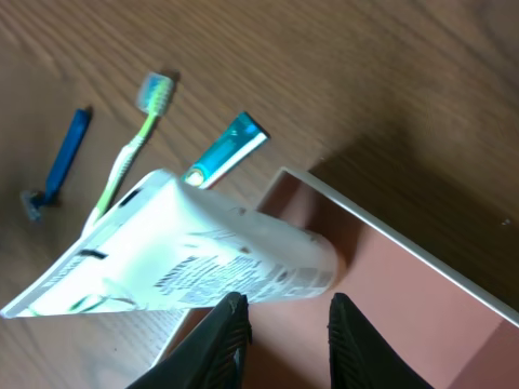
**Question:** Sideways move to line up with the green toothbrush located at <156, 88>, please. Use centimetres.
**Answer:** 11.6 centimetres to the left

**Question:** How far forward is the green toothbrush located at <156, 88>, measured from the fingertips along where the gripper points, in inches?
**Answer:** 9.8 inches

